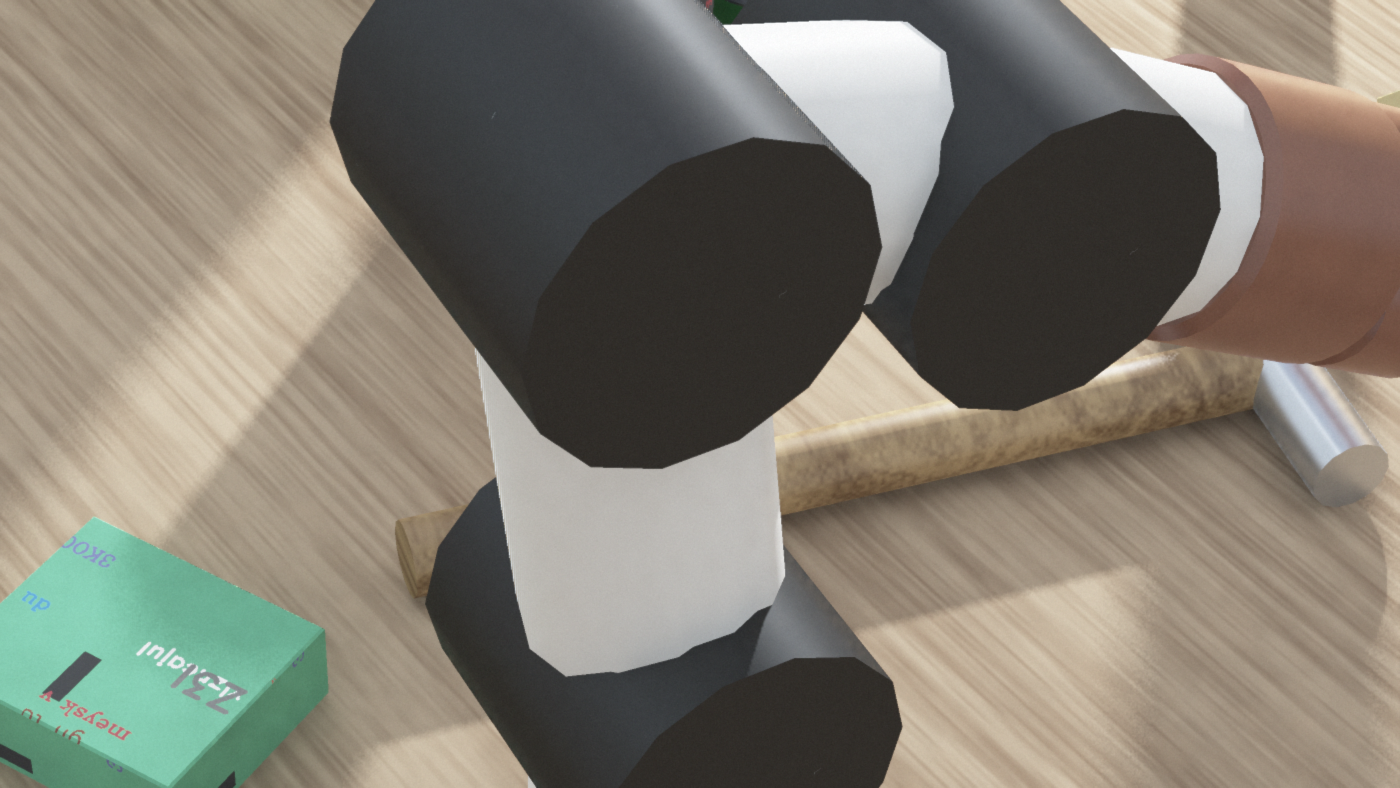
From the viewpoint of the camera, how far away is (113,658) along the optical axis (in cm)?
97.2

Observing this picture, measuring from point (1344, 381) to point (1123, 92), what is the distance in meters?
0.395

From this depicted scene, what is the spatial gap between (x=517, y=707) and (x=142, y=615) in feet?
0.679

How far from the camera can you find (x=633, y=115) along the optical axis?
0.672m

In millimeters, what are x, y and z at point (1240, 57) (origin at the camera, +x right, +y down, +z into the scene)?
(203, -126, 1256)

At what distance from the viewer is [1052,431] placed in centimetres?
107.4

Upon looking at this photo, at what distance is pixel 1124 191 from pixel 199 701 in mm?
339

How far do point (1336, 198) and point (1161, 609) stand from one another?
24.6 cm

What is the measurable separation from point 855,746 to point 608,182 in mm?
210

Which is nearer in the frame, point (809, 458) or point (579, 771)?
point (579, 771)

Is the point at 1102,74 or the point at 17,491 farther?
the point at 17,491

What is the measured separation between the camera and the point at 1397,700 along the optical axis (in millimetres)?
1017

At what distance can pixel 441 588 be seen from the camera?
842mm

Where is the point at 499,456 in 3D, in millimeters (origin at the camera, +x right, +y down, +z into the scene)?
(-46, 14, 761)

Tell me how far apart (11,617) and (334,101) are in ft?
1.010

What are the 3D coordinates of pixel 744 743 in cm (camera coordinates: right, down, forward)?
(1.1, 8.3, 79.6)

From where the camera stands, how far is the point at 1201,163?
0.770 metres

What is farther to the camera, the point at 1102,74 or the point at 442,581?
the point at 442,581

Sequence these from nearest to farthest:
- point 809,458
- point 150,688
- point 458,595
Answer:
point 458,595 < point 150,688 < point 809,458

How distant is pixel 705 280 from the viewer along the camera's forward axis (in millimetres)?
687

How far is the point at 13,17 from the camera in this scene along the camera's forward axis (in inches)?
49.10

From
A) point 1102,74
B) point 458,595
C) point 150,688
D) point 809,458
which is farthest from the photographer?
point 809,458

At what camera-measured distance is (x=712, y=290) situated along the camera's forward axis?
690mm
